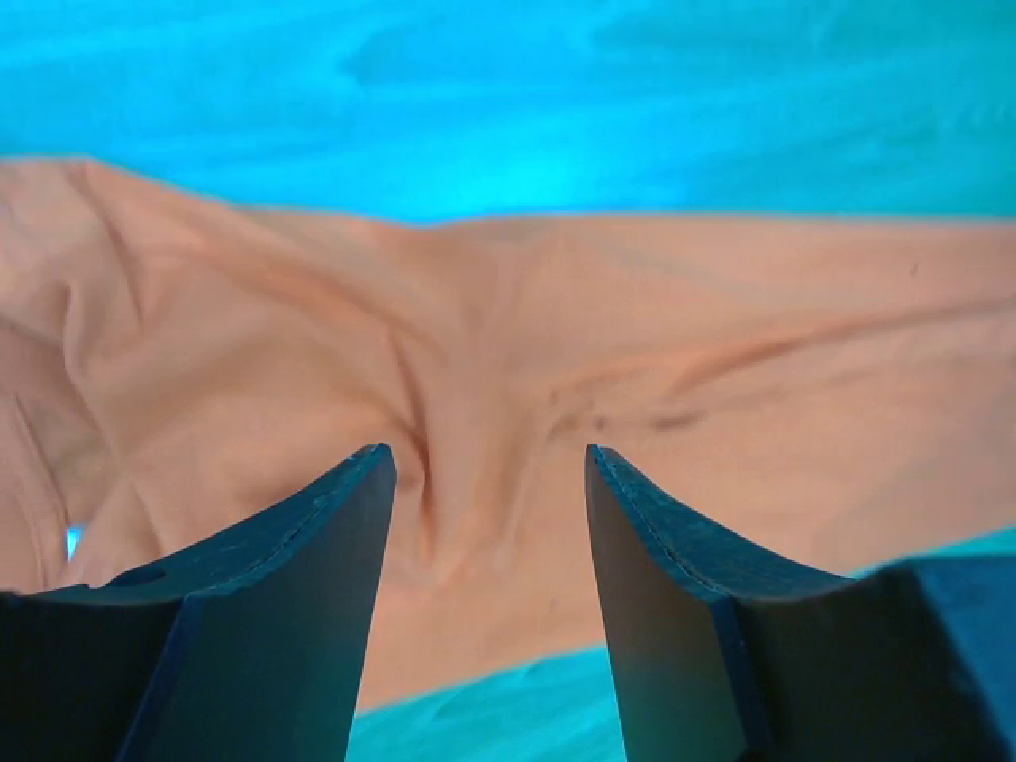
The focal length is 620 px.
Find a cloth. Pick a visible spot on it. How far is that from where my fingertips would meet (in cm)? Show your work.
Where the fingertips would meet: pixel (488, 457), depth ≈ 14.9 cm
Cloth: pixel (805, 377), depth ≈ 33.1 cm
Ahead = object depth - fingertip depth = 33.1 - 14.9 = 18.2 cm
Right of the fingertips ≈ 16.3 cm
Down from the fingertips ≈ -2.3 cm
Distance = sqrt(ahead^2 + right^2 + down^2) = sqrt(18.2^2 + 16.3^2 + (-2.3)^2) = 24.5 cm
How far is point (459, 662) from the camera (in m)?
0.287
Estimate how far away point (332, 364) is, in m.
0.253
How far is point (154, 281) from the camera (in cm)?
22.9
